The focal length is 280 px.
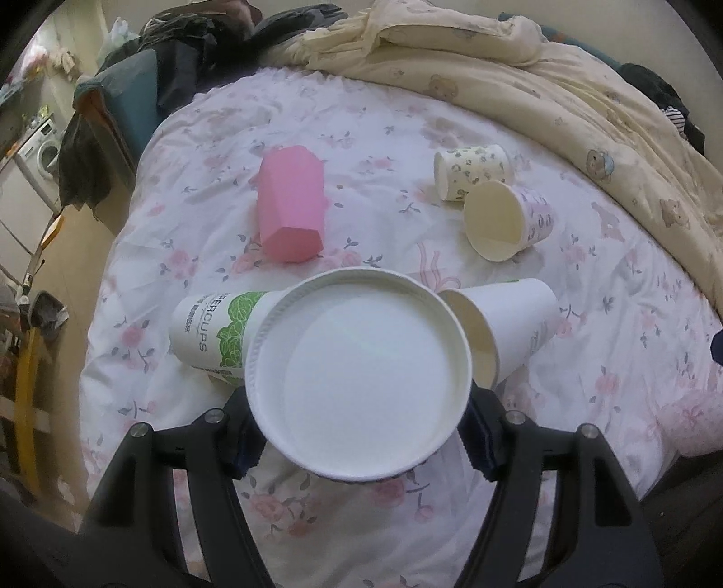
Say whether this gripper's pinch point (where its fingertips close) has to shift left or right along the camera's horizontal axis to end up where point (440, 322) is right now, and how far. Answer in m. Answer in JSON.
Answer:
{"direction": "right", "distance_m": 0.024}

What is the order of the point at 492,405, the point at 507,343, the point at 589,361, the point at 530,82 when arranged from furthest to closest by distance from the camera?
the point at 530,82 > the point at 589,361 > the point at 507,343 > the point at 492,405

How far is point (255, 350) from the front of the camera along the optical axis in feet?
0.249

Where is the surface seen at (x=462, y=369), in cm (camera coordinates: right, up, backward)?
(2.9, -2.3, -7.4)

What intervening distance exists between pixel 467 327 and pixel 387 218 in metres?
0.148

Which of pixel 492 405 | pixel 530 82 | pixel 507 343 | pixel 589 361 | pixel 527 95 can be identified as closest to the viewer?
pixel 492 405

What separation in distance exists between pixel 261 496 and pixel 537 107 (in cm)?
55.0

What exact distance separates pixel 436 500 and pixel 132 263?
1.061ft

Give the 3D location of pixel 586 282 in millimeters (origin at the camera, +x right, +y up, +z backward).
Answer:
(224, 8, -214)

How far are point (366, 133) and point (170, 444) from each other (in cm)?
39.6

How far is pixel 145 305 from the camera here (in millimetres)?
193

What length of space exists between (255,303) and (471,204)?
0.641 feet

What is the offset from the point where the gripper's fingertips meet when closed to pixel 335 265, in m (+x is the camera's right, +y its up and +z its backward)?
(-0.022, 0.056, -0.098)

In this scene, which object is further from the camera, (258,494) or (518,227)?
(518,227)

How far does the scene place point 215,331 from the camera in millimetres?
139

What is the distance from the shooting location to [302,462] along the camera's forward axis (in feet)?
0.198

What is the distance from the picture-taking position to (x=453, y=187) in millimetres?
245

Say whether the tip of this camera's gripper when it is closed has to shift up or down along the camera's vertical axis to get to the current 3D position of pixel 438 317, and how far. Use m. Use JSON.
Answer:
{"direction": "up", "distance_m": 0.027}

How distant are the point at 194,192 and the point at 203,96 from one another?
38.2 centimetres

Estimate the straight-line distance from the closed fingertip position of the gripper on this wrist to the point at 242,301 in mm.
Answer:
77

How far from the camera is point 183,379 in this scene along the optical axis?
0.573ft

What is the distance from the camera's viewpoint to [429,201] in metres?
0.267

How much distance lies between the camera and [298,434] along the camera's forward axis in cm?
6.6

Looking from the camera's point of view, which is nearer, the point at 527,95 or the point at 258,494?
the point at 258,494

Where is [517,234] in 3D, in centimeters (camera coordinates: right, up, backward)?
(12.1, 4.4, -19.1)

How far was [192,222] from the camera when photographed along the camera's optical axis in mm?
248

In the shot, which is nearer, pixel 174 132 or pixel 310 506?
pixel 310 506
